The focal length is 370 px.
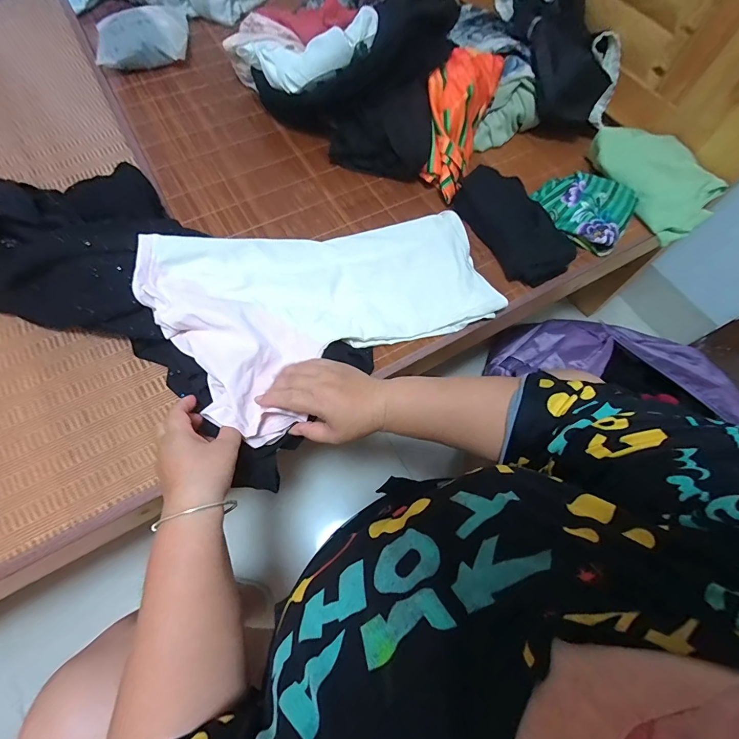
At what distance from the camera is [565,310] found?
110.5 cm

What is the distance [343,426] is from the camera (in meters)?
0.394

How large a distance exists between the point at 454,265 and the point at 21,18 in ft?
3.729

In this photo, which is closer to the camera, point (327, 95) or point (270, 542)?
point (327, 95)

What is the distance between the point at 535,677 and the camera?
0.600ft

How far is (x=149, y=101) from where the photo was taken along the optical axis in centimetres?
74.8

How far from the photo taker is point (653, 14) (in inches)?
25.56

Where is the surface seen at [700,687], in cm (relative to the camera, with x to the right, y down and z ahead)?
(13.3, 12.8, 14.9)

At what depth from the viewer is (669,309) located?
3.290 ft

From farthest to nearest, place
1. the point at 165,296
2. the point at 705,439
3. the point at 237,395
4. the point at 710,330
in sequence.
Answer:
the point at 710,330, the point at 165,296, the point at 237,395, the point at 705,439

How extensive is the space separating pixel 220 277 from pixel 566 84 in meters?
0.679

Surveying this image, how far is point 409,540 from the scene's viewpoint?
26.3 centimetres

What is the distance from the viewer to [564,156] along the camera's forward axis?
705 mm

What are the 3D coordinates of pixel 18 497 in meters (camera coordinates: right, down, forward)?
(-0.400, 0.146, 0.424)

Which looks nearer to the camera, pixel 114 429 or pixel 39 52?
pixel 114 429

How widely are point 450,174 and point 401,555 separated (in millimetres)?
595

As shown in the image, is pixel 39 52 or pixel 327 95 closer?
pixel 327 95

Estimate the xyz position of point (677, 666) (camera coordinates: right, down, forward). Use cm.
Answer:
(13.0, 12.5, 15.7)

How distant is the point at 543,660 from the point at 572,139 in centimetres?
84.4

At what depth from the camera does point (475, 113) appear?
25.63 inches

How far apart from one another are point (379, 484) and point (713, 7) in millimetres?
1009

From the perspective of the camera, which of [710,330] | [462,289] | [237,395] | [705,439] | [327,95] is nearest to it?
[705,439]

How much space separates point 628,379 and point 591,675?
75.6 centimetres
